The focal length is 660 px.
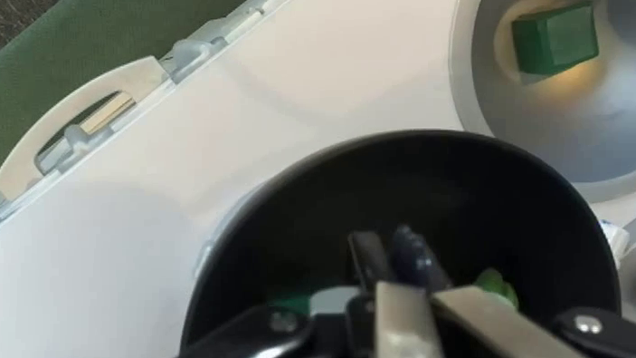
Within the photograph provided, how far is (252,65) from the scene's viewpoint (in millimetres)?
299

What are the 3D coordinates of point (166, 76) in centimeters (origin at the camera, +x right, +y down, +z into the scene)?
(-9.3, -6.2, 40.0)

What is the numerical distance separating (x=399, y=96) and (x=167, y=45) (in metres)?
0.43

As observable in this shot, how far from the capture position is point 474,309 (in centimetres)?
13.1

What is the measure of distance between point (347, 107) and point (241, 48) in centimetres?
5.8

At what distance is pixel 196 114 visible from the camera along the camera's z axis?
297 mm

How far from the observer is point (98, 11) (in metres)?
0.67

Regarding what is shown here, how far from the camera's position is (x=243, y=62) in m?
0.30

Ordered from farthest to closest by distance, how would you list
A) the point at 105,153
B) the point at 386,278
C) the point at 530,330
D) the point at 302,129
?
1. the point at 302,129
2. the point at 105,153
3. the point at 386,278
4. the point at 530,330

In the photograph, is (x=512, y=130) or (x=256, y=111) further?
(x=512, y=130)

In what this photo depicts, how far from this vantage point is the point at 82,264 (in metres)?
0.30

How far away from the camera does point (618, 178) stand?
0.36 metres

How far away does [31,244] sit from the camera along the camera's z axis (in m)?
0.29

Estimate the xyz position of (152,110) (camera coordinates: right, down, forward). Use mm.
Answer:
(-74, -31, 292)

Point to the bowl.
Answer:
(456, 184)

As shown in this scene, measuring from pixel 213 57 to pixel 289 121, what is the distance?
4.6 cm

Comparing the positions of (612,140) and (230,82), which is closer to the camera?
(230,82)

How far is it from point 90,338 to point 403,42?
204 millimetres
